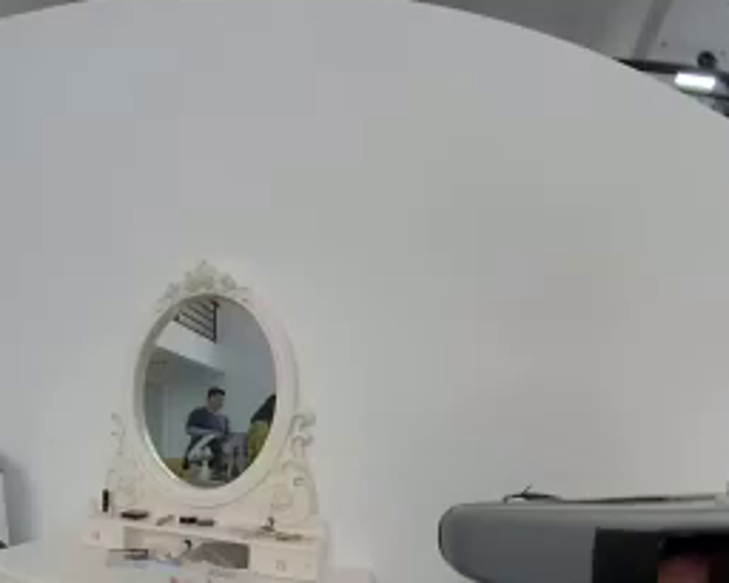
1. Which is closer to the camera if you compare the dressing table at [175, 578] and the spot at pixel [388, 464]?
a) the dressing table at [175, 578]
b) the spot at pixel [388, 464]
a
2. In this picture, how far from the camera is the spot at pixel [172, 561]?
a) 27.2 centimeters
b) 15.2 centimeters
c) 48.5 centimeters
d) 86.4 centimeters
d
3. In this picture, how far from the camera is the spot at pixel [109, 428]?
a) 28.1 centimeters
b) 55.8 centimeters
c) 110.6 centimeters
c
4. For the spot at pixel [98, 78] and the spot at pixel [220, 581], how much farther from the camera is the first?
a) 80.2 centimeters
b) 208.2 centimeters
c) 335.5 centimeters
d) 129.3 centimeters
a
